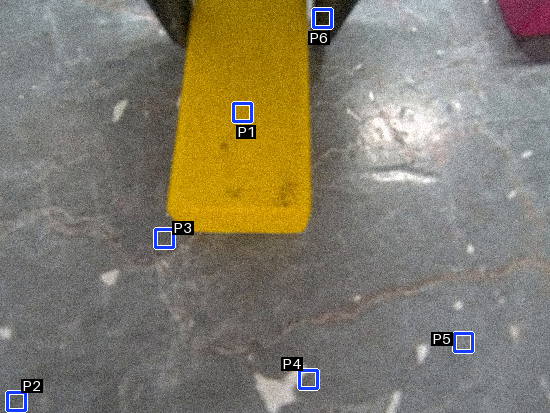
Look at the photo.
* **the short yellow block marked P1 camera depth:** 72 mm
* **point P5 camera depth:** 71 mm
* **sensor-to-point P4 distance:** 68 mm
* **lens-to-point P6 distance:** 86 mm
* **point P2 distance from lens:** 64 mm
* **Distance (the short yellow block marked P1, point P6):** 35 mm
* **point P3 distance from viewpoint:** 77 mm
